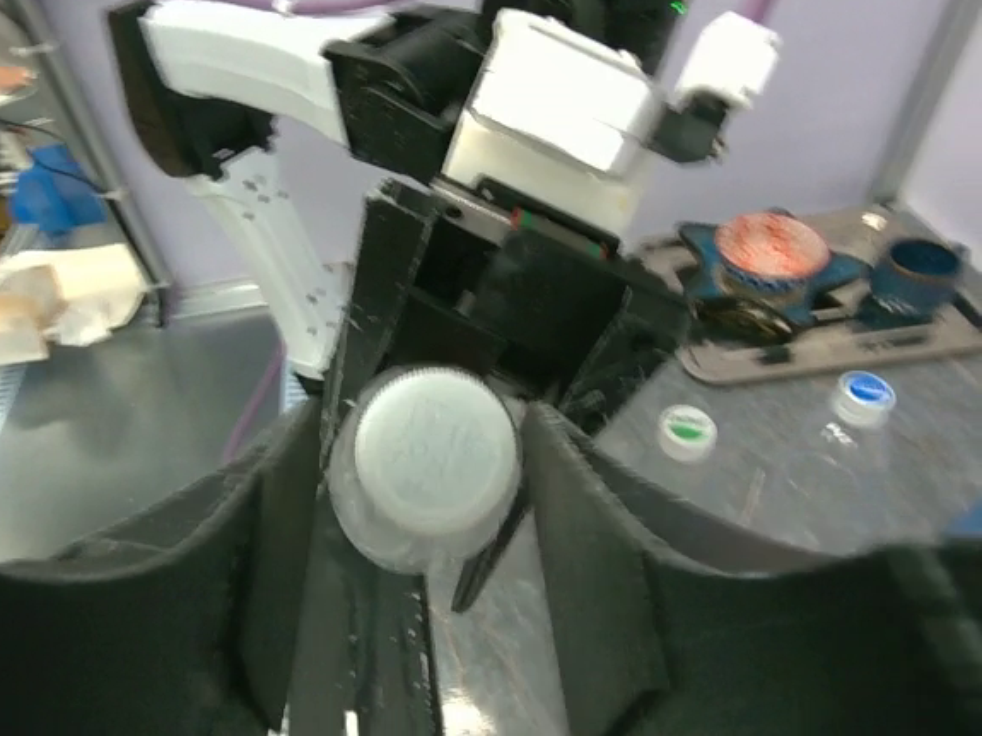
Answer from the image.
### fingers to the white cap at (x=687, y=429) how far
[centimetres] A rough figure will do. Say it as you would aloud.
thirty-one centimetres

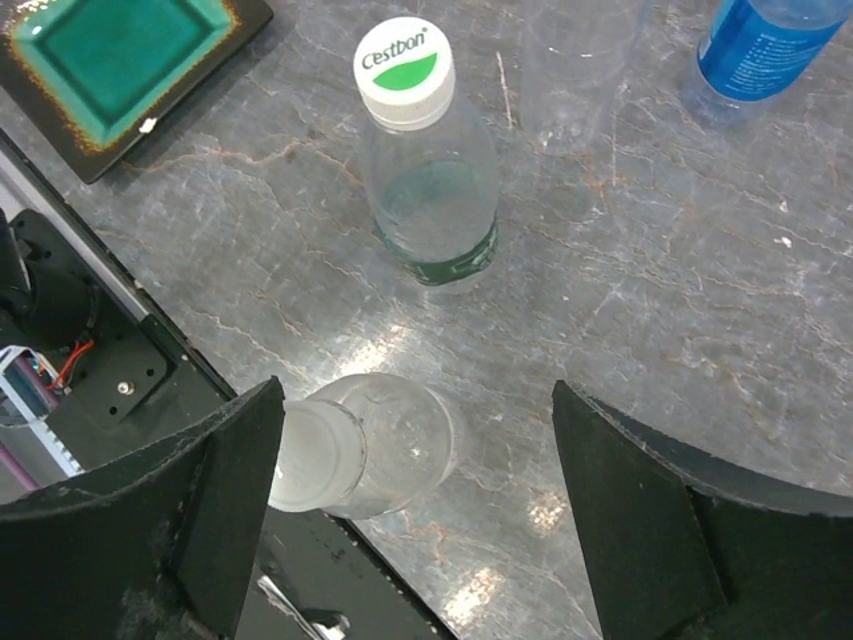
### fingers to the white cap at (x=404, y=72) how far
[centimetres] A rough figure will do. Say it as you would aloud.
ten centimetres

